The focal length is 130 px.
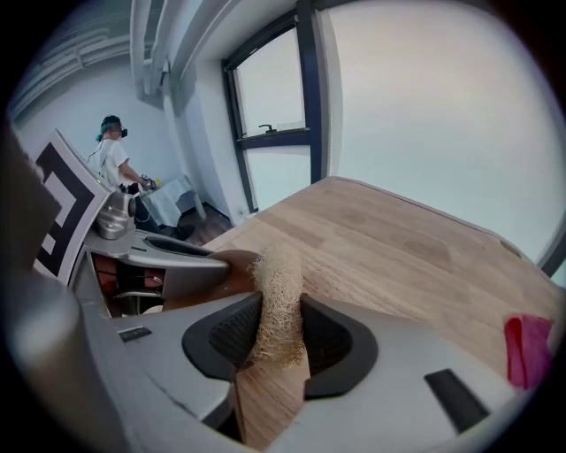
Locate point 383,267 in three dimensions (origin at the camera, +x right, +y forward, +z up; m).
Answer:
(0.132, 0.148, -0.056)

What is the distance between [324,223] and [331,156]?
675 mm

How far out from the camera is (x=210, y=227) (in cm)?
155.7

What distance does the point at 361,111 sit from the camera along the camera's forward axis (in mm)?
482

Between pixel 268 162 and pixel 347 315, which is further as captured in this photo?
pixel 268 162

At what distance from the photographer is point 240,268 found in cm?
13.0

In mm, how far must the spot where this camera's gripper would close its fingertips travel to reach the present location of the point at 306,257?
85

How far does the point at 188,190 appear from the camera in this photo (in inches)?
47.87

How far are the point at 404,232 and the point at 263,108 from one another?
1.184 meters

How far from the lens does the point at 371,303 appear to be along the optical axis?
4.60 inches

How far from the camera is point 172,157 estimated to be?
1.352 metres

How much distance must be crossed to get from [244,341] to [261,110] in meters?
1.278

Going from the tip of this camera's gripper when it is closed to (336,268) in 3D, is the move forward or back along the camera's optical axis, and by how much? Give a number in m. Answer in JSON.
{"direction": "forward", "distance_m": 0.054}

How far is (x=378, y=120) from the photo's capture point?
1.490ft

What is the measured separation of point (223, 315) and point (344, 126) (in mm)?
862

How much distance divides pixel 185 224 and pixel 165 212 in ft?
2.464

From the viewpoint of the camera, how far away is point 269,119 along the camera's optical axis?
0.866m

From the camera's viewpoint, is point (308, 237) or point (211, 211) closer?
point (308, 237)

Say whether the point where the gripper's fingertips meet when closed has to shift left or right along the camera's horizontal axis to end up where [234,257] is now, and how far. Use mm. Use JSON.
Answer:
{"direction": "left", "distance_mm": 43}

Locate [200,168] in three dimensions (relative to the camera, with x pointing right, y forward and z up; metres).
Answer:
(-1.083, 1.500, 0.745)

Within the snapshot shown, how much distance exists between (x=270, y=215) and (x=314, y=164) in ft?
1.953

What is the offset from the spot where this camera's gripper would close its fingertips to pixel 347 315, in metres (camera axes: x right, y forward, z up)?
(0.045, -0.041, 0.000)

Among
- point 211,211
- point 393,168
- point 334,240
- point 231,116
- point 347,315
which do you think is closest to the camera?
point 347,315

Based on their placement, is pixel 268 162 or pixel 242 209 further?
pixel 242 209

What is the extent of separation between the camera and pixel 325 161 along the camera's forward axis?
0.713 meters

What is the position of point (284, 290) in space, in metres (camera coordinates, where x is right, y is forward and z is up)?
(0.001, 0.096, -0.049)

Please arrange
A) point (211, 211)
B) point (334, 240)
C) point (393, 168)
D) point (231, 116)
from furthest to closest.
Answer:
point (211, 211) → point (231, 116) → point (393, 168) → point (334, 240)
